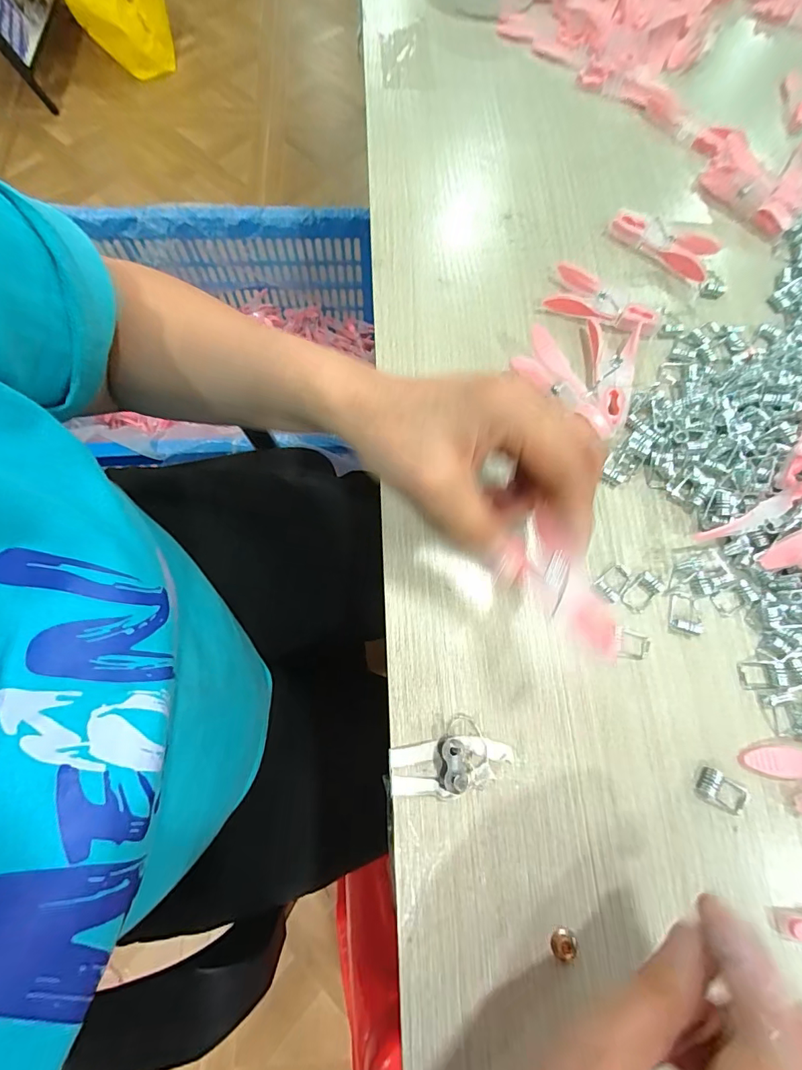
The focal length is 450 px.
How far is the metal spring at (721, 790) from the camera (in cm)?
22.2
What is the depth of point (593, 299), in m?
0.297
